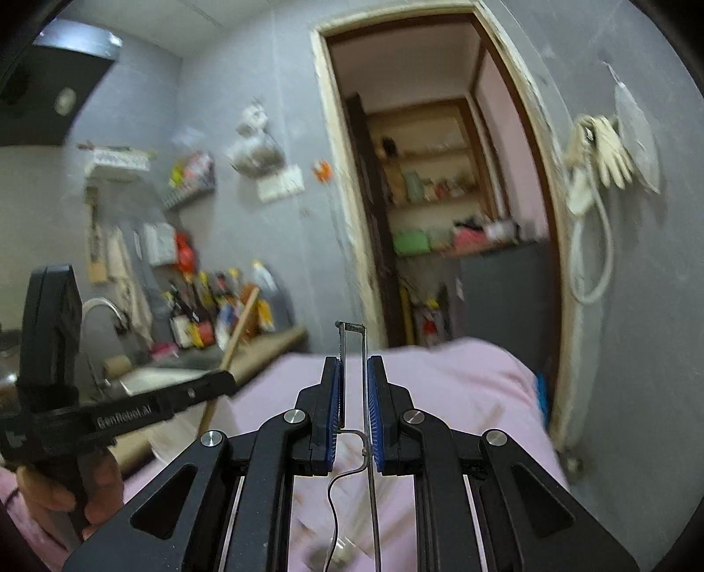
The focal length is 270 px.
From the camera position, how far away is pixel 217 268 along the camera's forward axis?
3.299ft

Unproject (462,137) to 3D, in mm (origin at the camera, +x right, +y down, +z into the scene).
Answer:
(902, -1243, 1760)

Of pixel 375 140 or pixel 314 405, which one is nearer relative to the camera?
pixel 314 405

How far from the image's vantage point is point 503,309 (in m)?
1.092

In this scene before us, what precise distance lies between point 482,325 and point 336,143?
974 mm

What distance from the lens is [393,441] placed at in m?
0.072

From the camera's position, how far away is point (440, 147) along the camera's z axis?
72.97 inches

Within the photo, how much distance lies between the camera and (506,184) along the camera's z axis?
152.9 cm

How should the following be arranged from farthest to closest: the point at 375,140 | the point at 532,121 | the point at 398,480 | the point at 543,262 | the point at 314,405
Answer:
1. the point at 375,140
2. the point at 543,262
3. the point at 532,121
4. the point at 398,480
5. the point at 314,405

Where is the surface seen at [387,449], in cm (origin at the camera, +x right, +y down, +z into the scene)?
(1.1, 4.5, 6.9)

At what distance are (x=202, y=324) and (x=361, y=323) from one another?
54.6 centimetres

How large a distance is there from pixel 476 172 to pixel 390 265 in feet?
3.584

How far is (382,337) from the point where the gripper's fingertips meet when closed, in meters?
0.799

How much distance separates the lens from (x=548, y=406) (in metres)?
0.867

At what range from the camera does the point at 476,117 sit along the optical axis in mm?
1583

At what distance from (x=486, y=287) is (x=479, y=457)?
1.182 m

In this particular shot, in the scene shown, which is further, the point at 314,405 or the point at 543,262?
the point at 543,262

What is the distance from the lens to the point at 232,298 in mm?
956

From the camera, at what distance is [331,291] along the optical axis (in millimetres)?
896

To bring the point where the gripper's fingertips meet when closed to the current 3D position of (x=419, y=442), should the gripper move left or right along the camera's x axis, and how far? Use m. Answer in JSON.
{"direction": "right", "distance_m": 0.020}

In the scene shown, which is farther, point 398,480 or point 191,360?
point 191,360

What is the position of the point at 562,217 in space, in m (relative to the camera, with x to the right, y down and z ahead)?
(0.697, -0.250, 0.657)

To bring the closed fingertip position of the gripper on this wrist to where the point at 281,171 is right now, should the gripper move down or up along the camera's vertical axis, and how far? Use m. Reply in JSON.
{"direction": "up", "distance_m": 0.460}

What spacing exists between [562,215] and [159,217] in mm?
1515

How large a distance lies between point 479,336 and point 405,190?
1.328 meters

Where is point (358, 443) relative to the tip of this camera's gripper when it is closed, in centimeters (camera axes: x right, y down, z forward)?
(1.0, 14.6, 16.6)

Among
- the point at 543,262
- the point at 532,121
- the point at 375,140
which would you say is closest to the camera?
the point at 532,121
